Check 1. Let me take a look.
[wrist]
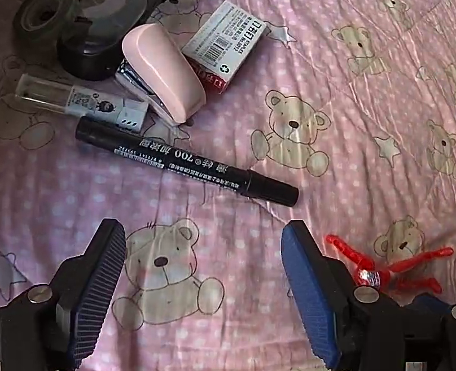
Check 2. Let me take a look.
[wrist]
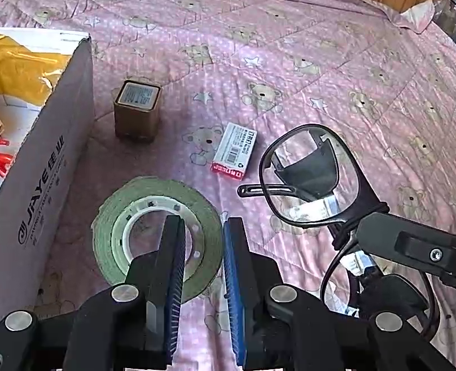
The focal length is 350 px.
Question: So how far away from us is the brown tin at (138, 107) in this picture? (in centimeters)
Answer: Roughly 35.8 cm.

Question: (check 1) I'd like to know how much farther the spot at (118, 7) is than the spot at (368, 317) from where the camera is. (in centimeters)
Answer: Looks like 11.8 cm.

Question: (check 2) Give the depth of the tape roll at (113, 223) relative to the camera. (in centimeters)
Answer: It's about 12.1 cm away.

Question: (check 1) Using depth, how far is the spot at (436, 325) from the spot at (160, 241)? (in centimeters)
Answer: Close to 14.4 cm.

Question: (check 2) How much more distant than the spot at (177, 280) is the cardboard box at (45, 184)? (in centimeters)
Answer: 15.7 cm more distance.

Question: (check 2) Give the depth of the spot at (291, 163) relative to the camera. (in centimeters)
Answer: Close to 19.1 cm.

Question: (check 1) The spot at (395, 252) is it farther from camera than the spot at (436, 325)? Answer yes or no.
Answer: yes

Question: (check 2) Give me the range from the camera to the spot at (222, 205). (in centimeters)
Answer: Approximately 36.8 cm.

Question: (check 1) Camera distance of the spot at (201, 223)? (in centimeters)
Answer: 19.6 cm.

